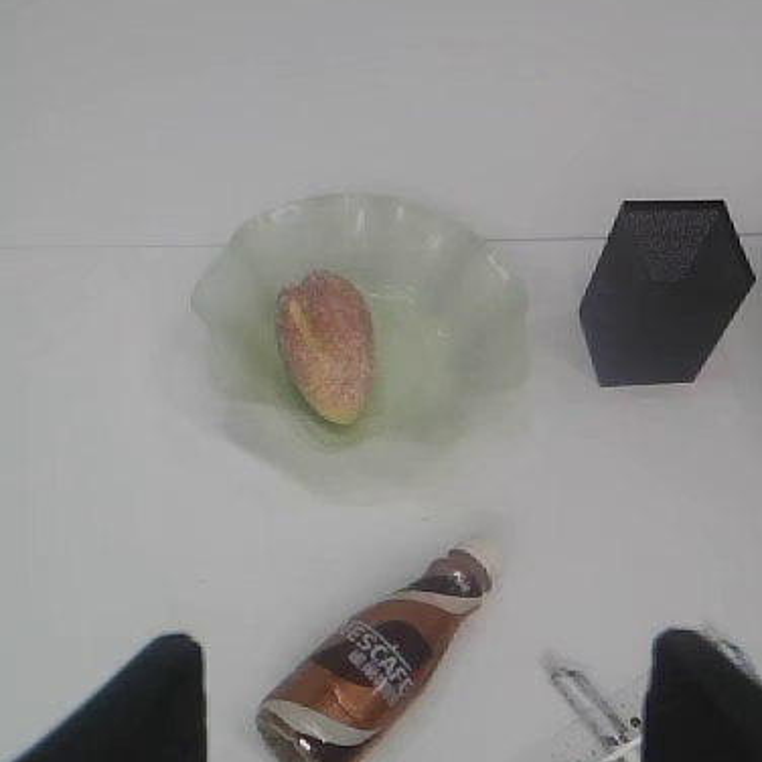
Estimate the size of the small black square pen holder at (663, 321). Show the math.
Actual size ~ 12.4 cm
Endpoints: (667, 201), (667, 382)
Apparent size = 382 - 201 = 181 px
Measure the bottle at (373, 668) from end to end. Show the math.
Actual size ~ 16.5 cm
Endpoints: (281, 761), (493, 549)
Apparent size = sqrt((493 - 281)**2 + (761 - 549)**2) = 300 px
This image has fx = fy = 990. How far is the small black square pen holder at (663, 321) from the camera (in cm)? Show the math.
Distance = focal length * actual size / apparent size = 990 * 12.4 / 181 = 67.8 cm
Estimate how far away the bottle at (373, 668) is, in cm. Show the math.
Distance = focal length * actual size / apparent size = 990 * 16.5 / 300 = 54.5 cm
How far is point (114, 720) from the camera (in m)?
0.095
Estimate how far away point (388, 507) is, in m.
0.629
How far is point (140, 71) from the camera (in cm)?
82.1
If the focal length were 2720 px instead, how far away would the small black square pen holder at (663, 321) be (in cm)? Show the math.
Distance = focal length * actual size / apparent size = 2720 * 12.4 / 181 = 186.3 cm
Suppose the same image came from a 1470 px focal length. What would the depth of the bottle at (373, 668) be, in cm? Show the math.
Distance = focal length * actual size / apparent size = 1470 * 16.5 / 300 = 80.8 cm
